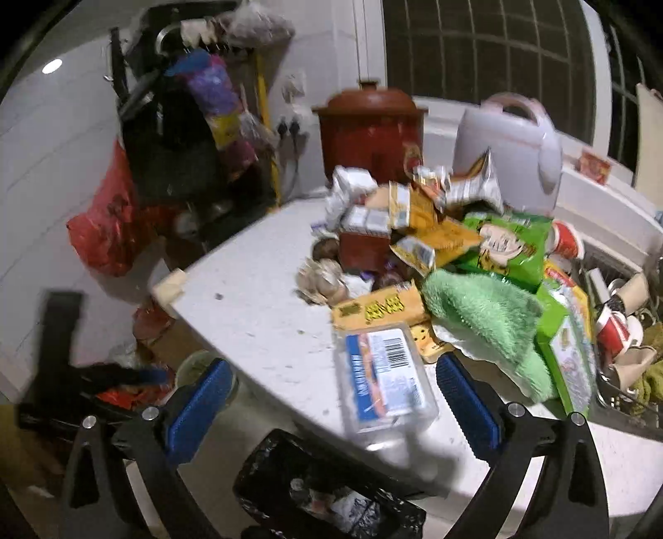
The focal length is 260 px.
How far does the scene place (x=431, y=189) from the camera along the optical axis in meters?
0.292

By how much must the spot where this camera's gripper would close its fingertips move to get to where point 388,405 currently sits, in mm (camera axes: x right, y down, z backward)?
(33, 38, -17)

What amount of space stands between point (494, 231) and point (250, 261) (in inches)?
11.81

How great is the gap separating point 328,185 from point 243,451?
959 mm

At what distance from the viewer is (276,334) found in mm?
239

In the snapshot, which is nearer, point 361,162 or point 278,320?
point 278,320

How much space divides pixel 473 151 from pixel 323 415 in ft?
1.318

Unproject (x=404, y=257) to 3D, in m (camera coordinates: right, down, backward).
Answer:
(0.066, -0.028, -0.231)

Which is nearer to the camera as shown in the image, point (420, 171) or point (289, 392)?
point (289, 392)

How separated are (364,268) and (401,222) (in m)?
0.065

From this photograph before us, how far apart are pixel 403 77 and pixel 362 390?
2.737ft

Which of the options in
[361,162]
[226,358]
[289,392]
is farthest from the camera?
[361,162]

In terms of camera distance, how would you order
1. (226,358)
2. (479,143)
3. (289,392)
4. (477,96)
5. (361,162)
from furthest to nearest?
1. (477,96)
2. (361,162)
3. (479,143)
4. (226,358)
5. (289,392)

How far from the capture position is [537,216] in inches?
8.51

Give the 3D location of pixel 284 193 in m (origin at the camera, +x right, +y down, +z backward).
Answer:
(-0.179, -0.344, -0.868)

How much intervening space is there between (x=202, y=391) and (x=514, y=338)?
177 mm

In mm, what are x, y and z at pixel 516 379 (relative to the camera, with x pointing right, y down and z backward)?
(134, 67, -143)

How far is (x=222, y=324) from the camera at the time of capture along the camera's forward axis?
253 millimetres

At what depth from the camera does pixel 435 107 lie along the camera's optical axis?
1.692 feet

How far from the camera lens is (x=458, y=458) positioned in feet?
0.448

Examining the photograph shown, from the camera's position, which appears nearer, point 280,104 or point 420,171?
point 420,171

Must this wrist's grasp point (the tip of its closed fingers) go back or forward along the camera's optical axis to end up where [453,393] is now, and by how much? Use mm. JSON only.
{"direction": "back", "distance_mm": 37}

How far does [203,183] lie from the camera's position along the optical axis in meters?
0.488

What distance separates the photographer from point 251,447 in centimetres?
80.6

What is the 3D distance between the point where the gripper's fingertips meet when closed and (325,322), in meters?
0.118

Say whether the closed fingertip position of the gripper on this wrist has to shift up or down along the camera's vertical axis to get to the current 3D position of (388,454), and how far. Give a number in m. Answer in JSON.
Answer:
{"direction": "down", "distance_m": 0.081}

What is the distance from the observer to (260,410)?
0.931 meters
